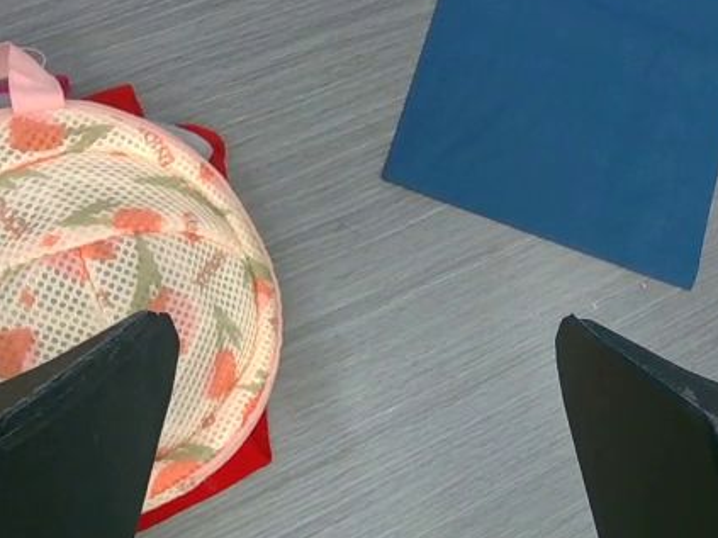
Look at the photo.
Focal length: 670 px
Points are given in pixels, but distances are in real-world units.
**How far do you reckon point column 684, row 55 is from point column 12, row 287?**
40.0 cm

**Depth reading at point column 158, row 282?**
27.7 cm

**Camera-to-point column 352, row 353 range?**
36.0 cm

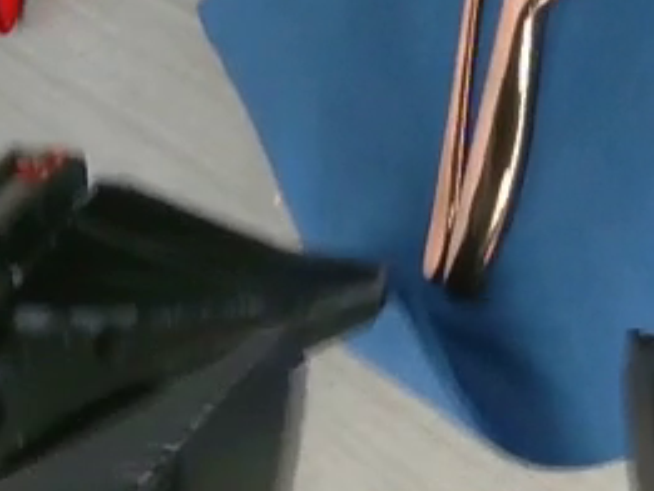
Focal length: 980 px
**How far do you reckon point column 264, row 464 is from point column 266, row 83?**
24.0 cm

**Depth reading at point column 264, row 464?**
13.2 cm

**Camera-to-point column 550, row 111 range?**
25.7 cm

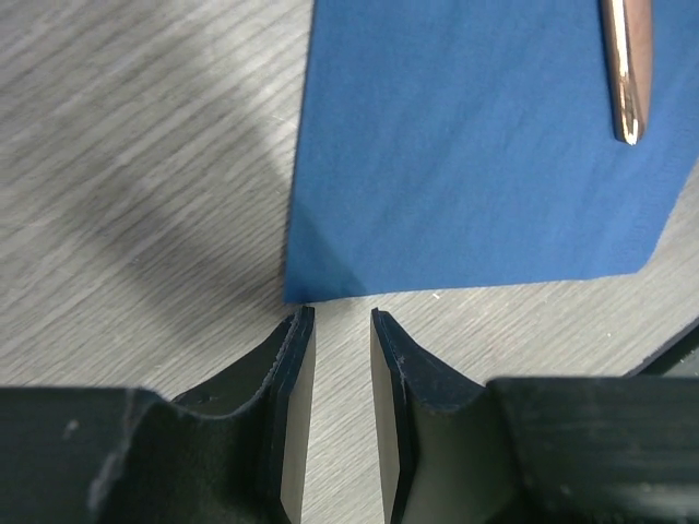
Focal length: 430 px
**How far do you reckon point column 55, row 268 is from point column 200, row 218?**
3.9 cm

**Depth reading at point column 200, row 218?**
12.1 cm

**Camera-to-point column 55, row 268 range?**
11.1 cm

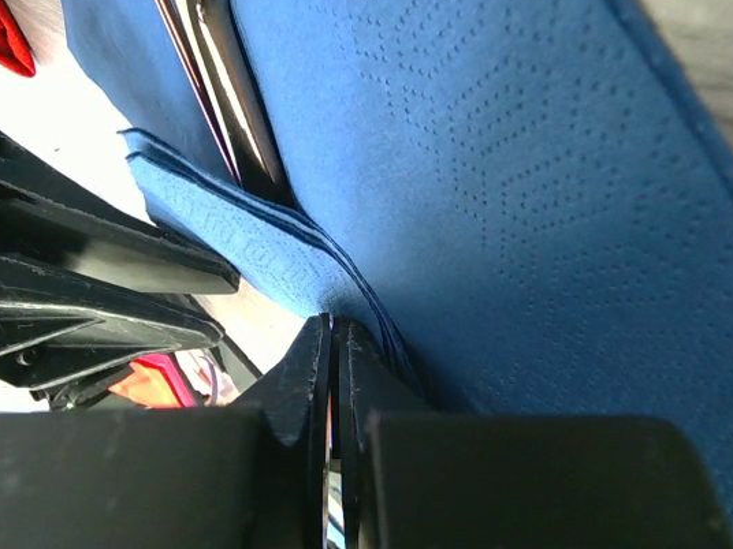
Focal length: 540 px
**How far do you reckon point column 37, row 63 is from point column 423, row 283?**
35.5 cm

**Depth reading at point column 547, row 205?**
6.5 cm

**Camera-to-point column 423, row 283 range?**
10.0 cm

